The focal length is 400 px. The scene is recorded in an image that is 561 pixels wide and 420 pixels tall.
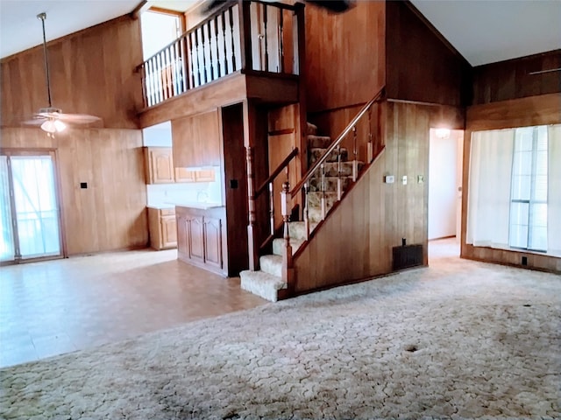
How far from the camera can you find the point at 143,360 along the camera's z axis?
309cm

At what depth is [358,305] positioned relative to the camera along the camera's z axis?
166 inches

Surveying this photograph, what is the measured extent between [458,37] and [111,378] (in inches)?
228

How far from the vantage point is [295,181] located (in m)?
5.38

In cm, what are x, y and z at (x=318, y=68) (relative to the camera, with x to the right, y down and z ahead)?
(60, -223, 627)

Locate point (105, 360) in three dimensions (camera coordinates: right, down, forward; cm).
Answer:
(-137, 117, 311)

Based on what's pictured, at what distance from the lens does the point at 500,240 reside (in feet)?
19.1

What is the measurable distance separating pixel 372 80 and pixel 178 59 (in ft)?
9.98

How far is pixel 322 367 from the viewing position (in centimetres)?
293

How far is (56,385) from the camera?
2.77 meters

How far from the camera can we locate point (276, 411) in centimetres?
241

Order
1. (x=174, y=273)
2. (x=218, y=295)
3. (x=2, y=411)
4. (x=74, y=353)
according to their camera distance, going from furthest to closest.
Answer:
(x=174, y=273), (x=218, y=295), (x=74, y=353), (x=2, y=411)

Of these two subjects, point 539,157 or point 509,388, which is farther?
point 539,157

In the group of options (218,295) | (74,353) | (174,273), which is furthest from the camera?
(174,273)

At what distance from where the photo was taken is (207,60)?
5.70 m

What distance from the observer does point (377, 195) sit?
5.24 meters

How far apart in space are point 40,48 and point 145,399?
6.60 m

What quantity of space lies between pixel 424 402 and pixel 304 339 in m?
1.18

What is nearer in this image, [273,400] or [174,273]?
[273,400]

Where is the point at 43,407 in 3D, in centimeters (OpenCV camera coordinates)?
(-150, 125, 252)

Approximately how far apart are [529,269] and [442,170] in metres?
3.05

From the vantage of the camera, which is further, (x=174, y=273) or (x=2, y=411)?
(x=174, y=273)

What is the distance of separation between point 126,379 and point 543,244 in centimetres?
540
